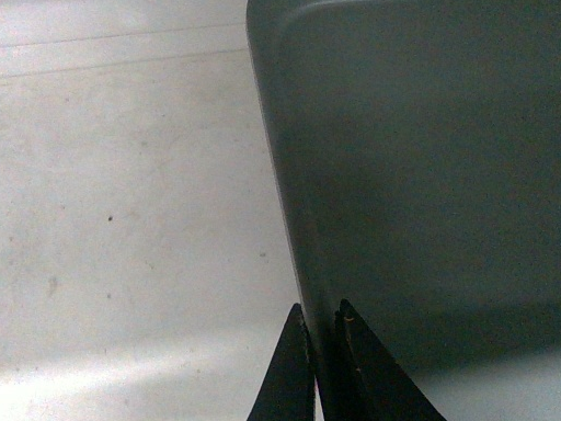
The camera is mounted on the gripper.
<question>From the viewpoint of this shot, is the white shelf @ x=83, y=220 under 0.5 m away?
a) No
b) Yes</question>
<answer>b</answer>
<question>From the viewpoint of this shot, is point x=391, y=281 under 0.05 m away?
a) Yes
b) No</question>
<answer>b</answer>
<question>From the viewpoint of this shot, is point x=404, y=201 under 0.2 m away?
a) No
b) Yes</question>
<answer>b</answer>
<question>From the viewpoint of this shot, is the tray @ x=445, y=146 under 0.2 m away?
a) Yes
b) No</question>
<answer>a</answer>
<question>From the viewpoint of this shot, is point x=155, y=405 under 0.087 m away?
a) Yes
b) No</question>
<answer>b</answer>
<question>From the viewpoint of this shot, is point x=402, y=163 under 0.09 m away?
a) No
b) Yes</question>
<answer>a</answer>
